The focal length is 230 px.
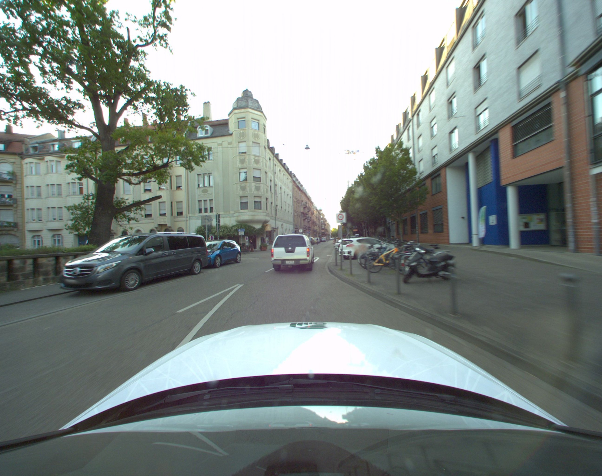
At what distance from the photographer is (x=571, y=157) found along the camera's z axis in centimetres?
919

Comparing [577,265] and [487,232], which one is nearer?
[577,265]

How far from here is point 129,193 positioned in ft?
108

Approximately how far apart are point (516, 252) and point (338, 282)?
30.0ft

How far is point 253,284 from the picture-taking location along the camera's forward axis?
780 cm

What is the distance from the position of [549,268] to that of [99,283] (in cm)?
1364

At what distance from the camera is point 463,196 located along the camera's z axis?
1965 cm

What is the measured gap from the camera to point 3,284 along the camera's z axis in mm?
7049

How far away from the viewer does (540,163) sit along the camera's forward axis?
10.7 metres

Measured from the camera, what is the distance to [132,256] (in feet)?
23.3

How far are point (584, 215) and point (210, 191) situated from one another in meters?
33.0

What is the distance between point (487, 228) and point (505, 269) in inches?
401

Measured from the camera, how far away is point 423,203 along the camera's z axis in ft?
67.6

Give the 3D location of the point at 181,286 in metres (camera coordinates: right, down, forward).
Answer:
(-4.23, 1.67, 7.71)

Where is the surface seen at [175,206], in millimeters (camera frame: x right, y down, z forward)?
(-18300, -4148, 31850)

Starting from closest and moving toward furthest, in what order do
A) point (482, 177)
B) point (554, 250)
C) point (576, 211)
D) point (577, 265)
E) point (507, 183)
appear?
point (577, 265) < point (576, 211) < point (554, 250) < point (507, 183) < point (482, 177)

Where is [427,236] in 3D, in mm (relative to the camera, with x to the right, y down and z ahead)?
(13357, 21, 24607)

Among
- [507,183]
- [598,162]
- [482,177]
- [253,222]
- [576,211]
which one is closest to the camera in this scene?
[598,162]

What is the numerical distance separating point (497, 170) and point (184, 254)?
1844 cm

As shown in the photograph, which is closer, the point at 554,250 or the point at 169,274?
the point at 169,274

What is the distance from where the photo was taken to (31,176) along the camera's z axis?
35.0 m

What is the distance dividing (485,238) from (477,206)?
2.36m

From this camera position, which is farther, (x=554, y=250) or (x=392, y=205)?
(x=392, y=205)
